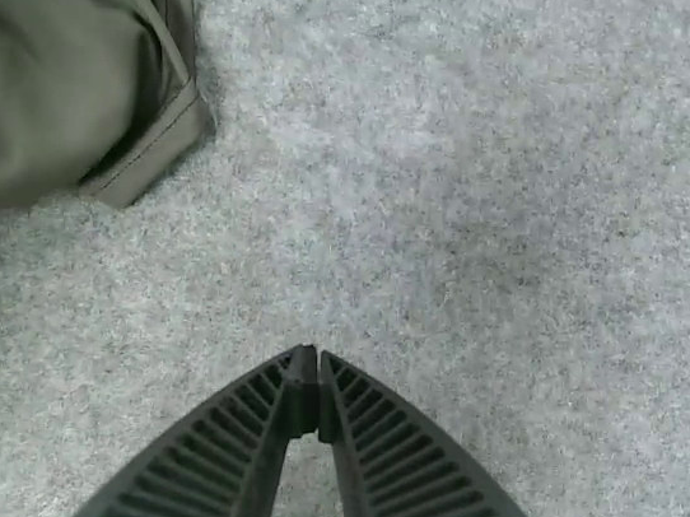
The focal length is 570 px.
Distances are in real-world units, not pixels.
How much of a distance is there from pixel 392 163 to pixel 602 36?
12.6cm

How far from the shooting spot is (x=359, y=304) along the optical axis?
0.854 feet

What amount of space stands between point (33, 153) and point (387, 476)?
198mm

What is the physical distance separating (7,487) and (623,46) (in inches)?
13.71

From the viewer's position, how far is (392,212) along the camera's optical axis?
0.268m

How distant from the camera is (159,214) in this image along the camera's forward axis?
0.261m

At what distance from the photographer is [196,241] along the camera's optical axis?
260mm

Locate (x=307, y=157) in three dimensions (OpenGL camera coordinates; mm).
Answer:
(-18, 47, -269)

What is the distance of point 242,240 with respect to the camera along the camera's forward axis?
262 millimetres

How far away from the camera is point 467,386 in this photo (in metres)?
0.258

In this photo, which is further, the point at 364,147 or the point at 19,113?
the point at 364,147

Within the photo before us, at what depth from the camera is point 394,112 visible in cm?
27.5

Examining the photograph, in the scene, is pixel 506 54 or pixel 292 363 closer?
pixel 292 363

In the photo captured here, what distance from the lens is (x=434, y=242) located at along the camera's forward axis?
26.7cm

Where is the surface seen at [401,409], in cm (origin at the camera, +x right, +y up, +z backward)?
(1.1, -2.8, -10.7)

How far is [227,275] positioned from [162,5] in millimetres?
130
